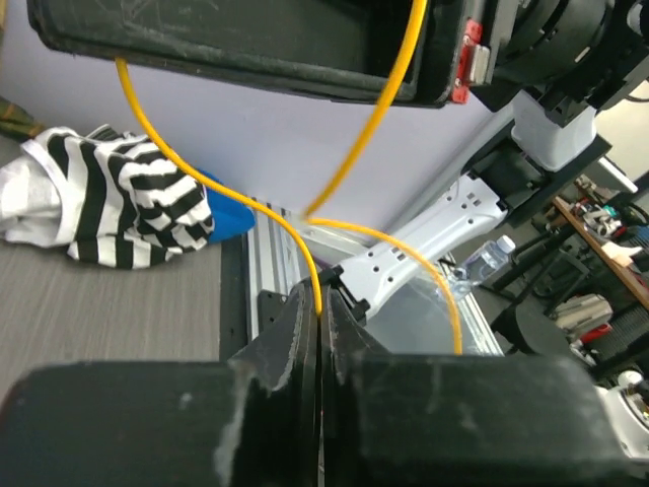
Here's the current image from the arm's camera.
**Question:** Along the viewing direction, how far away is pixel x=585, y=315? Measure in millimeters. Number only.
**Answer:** 2626

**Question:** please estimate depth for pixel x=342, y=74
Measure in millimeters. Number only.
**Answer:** 95

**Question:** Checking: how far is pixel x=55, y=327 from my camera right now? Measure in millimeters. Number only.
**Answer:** 376

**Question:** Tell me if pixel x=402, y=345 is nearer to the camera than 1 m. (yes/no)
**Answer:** Yes

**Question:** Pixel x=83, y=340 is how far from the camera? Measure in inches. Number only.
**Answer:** 15.1

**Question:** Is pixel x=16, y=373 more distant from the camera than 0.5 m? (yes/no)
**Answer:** No

